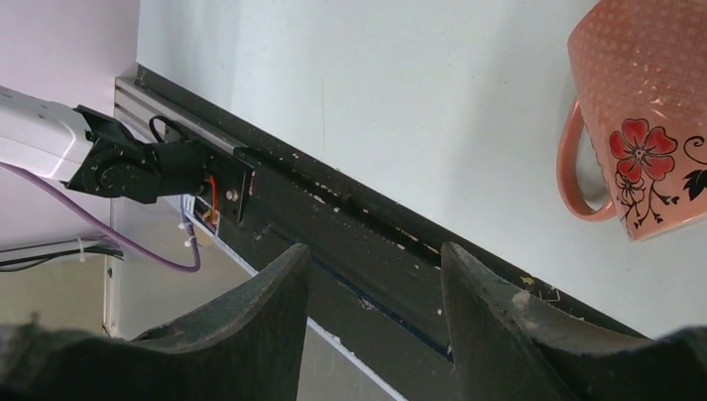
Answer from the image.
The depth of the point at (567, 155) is 0.241 meters.
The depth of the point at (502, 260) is 0.292 meters.
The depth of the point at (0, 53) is 0.611 meters.
